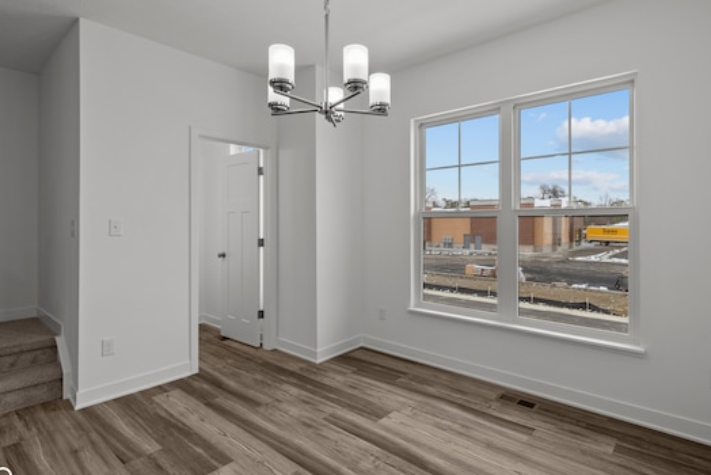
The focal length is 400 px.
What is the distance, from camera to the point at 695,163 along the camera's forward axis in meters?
2.23

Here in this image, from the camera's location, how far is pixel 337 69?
3.86m

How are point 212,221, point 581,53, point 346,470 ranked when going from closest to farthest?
point 346,470 → point 581,53 → point 212,221

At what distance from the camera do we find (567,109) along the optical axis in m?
2.84

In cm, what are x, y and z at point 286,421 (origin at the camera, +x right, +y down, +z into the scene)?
(-44, 122, 272)

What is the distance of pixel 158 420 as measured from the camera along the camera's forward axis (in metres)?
2.79

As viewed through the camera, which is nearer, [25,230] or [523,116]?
[523,116]

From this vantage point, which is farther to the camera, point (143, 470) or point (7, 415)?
point (7, 415)

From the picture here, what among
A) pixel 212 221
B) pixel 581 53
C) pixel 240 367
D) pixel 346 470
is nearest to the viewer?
pixel 346 470

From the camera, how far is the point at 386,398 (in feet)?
9.89

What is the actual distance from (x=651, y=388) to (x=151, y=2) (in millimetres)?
4158

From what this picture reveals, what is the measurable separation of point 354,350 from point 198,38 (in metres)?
3.16

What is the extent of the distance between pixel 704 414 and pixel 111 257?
410 centimetres

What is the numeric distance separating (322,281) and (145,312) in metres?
1.46

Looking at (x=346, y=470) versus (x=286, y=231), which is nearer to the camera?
(x=346, y=470)

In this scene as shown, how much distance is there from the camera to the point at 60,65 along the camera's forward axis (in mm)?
3414

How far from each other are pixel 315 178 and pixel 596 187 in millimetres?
2336

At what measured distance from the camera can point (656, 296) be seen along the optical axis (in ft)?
7.91

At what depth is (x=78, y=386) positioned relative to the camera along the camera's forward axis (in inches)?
118

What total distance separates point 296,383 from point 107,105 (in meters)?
2.60

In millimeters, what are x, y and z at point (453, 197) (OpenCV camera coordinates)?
(907, -369, 3545)

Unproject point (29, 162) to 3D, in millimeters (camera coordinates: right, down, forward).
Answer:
(-3256, -765, 4183)

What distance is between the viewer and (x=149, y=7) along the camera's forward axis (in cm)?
277
